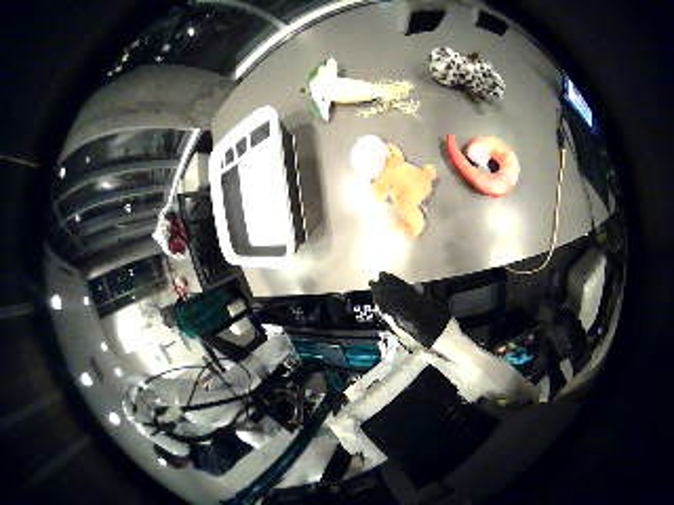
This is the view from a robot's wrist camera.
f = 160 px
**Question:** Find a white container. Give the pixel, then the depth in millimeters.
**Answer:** (258, 188), 459 millimeters

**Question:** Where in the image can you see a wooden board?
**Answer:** No wooden board visible

